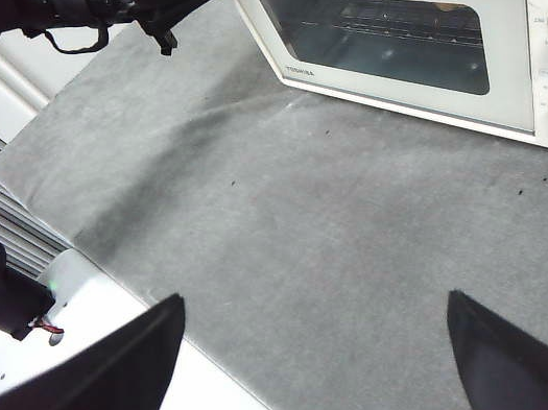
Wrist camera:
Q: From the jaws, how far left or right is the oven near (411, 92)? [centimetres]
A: It's 8.9 centimetres to the right.
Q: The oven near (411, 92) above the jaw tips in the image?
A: Yes.
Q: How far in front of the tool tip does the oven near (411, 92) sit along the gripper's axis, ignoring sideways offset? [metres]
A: 0.334 metres.
